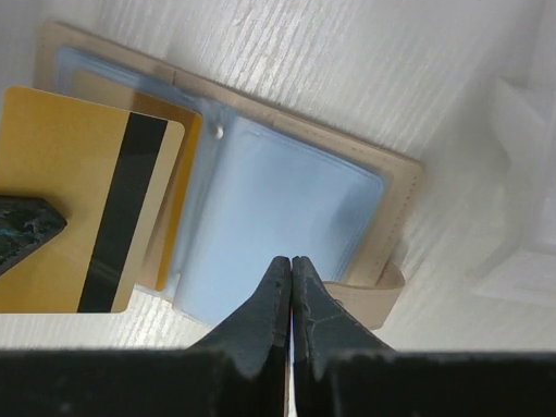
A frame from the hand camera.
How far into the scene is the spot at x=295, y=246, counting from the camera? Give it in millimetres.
185 millimetres

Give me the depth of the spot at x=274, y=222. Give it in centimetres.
18.4 centimetres

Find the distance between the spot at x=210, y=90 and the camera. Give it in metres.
0.177 metres

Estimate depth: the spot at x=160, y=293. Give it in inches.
8.6 inches

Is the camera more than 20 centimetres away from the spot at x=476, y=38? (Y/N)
N

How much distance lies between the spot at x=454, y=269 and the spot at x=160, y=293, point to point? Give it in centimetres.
13.0 centimetres

